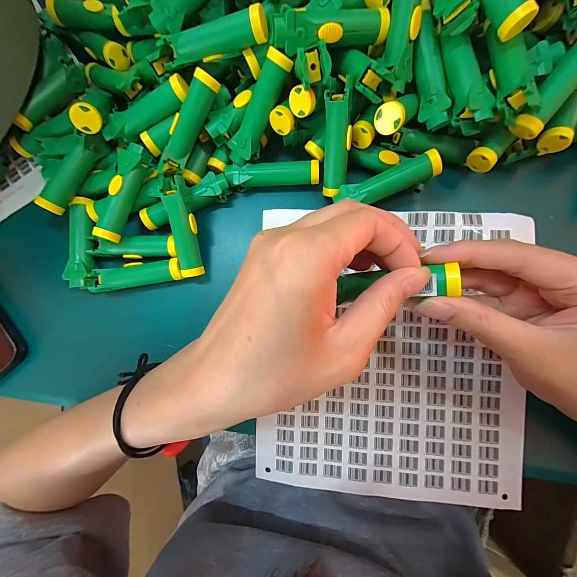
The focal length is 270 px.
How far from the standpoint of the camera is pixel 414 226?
0.217 meters

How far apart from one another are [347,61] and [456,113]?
8.7cm

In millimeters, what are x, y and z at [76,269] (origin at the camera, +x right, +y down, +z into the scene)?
(-185, -17, 236)

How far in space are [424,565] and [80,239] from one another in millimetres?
469

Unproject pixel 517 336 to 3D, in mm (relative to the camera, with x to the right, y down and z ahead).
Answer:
(117, 25, 138)

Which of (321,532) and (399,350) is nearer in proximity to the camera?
(399,350)

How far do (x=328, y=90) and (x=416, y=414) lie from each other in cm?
25.4

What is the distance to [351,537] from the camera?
279 mm

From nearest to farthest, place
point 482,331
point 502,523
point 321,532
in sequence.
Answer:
point 482,331
point 321,532
point 502,523

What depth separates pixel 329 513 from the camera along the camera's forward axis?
0.295 metres

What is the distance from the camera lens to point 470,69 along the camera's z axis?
0.184 m

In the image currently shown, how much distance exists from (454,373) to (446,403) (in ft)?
0.083

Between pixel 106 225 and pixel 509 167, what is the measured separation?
34.4cm

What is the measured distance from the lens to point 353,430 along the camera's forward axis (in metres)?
0.222

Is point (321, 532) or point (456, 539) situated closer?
point (321, 532)

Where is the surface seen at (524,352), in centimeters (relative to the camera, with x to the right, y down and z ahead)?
(12.0, 3.2, 13.7)

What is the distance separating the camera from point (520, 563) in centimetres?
66.6

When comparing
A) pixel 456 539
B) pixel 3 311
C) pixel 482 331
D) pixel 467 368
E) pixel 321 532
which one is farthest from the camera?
pixel 456 539

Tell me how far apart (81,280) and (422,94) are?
0.316 m

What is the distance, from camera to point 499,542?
0.715 metres

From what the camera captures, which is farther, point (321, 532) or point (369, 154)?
point (321, 532)

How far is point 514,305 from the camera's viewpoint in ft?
0.533

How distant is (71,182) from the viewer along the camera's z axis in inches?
9.21
